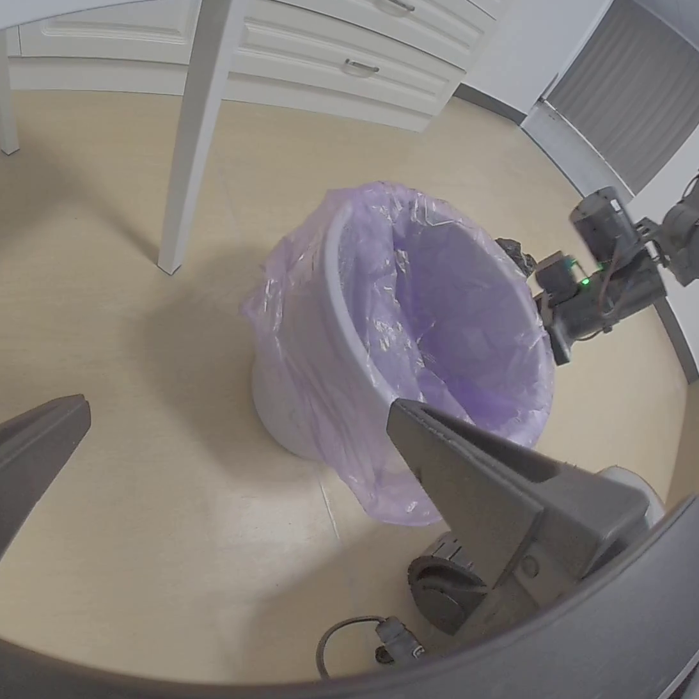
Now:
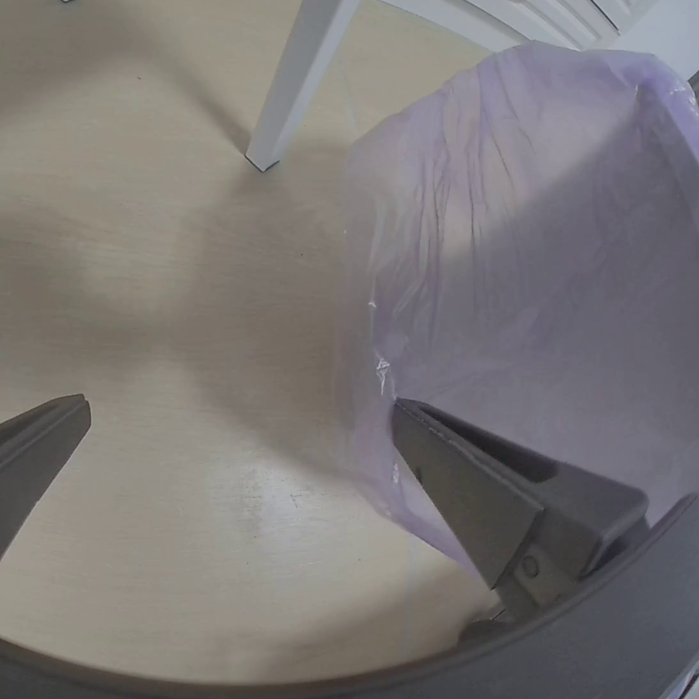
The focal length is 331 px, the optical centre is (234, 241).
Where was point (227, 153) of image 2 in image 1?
[145, 266]
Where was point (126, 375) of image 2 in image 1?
[104, 423]
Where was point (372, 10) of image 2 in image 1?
[247, 115]
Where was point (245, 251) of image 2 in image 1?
[166, 331]
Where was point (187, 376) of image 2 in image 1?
[142, 417]
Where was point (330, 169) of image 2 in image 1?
[218, 262]
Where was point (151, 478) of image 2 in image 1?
[132, 486]
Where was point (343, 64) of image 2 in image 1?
[223, 174]
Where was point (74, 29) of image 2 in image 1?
[19, 179]
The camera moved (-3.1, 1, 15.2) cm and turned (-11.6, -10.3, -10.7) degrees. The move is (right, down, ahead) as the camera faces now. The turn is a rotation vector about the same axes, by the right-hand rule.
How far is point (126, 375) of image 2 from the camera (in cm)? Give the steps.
In image 1: (104, 423)
Lens distortion: too large to triangulate
Depth: about 21.2 cm
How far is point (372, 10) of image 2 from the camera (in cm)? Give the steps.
In image 1: (247, 115)
Lens distortion: too large to triangulate
Depth: about 52.6 cm
